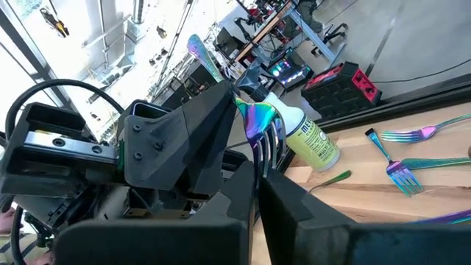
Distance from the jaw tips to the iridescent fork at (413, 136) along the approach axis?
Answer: approx. 9.4 in
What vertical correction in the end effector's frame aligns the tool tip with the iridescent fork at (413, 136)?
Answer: 3.1 in down
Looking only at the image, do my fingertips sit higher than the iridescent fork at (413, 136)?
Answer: nope
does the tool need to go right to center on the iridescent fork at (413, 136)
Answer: yep
